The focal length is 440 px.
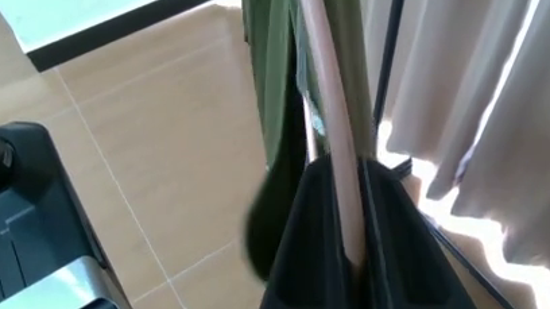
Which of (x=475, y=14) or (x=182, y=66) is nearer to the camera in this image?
(x=475, y=14)

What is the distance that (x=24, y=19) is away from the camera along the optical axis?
175.0 cm

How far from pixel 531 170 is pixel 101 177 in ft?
4.210

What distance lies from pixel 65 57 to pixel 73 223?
1630mm

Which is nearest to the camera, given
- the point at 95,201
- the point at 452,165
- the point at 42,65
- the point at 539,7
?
the point at 539,7

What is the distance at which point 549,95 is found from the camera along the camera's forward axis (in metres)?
0.743

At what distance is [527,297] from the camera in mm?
1019

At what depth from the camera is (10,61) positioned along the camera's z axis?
192.8 cm

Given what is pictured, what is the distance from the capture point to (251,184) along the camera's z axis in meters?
1.389

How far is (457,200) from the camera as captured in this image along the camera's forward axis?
117.0 centimetres

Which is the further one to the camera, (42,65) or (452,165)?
(42,65)

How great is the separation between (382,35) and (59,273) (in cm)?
86.4

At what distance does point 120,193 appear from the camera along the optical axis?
1459mm

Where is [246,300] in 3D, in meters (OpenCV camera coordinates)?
(-0.078, 0.397, 1.179)

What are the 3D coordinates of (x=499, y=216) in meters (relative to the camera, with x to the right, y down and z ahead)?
(0.567, 0.156, 1.051)

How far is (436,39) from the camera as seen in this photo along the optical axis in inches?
35.40

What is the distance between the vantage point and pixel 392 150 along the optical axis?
1.305 m

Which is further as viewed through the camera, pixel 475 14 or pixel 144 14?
pixel 144 14

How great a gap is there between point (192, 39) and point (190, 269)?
0.964 metres

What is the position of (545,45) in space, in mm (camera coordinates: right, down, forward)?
(451, -183, 704)

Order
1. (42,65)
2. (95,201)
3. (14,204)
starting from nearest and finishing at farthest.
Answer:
1. (14,204)
2. (95,201)
3. (42,65)

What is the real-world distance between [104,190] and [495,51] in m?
1.220

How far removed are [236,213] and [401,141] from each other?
1.753 ft
